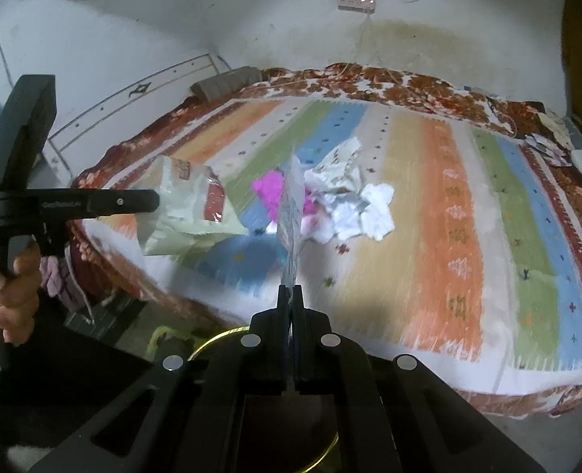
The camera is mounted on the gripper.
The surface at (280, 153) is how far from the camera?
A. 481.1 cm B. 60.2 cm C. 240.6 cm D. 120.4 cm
B
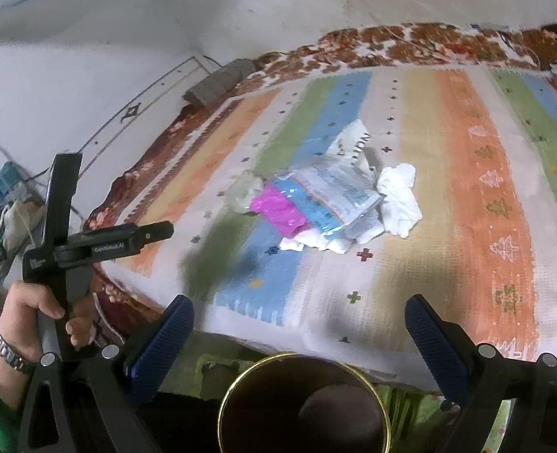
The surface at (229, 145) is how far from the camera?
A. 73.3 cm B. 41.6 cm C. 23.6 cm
A
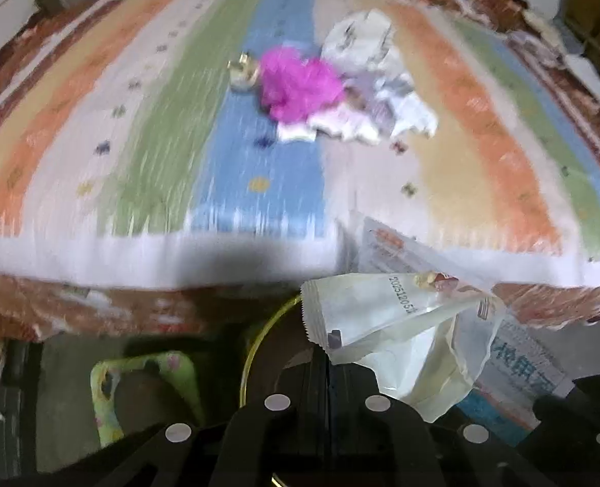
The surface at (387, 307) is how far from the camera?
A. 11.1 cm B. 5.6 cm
A
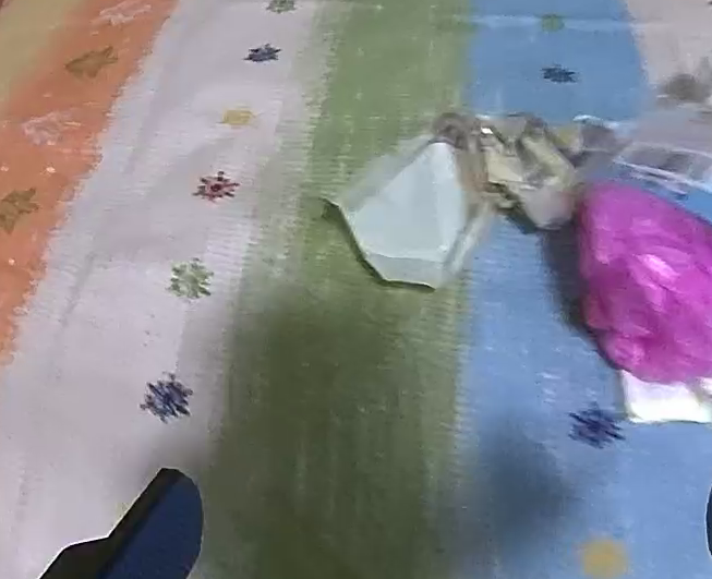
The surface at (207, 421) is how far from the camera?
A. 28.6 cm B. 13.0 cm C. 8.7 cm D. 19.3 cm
A
